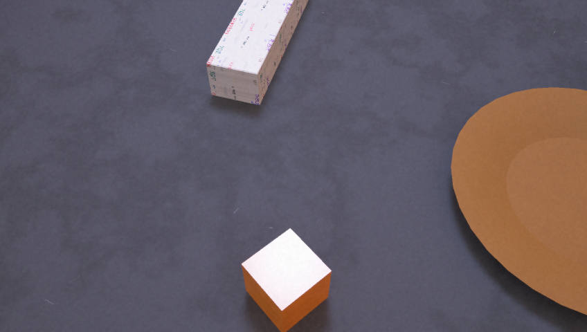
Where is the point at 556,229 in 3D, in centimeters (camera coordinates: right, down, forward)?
(19.3, 4.7, 38.7)

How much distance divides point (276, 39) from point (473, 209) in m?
0.224

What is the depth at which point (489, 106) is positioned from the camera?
1.456 ft

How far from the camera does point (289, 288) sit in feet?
1.053

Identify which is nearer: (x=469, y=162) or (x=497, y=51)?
(x=469, y=162)

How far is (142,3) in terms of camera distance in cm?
55.9

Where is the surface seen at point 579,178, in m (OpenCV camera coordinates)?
(0.225, 0.010, 0.415)

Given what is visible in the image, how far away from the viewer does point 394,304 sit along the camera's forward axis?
356 mm

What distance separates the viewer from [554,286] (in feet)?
1.141

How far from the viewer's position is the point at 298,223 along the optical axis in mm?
395

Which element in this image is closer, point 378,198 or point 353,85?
point 378,198

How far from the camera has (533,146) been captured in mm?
435

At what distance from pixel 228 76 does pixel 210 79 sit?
0.020 m

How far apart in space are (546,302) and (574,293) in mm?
20

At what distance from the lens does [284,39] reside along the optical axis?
50.1cm

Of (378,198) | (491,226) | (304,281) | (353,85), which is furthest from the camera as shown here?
(353,85)

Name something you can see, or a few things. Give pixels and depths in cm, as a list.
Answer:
- block [286,280]: 32.4 cm

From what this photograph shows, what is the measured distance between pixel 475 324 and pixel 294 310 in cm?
12.2
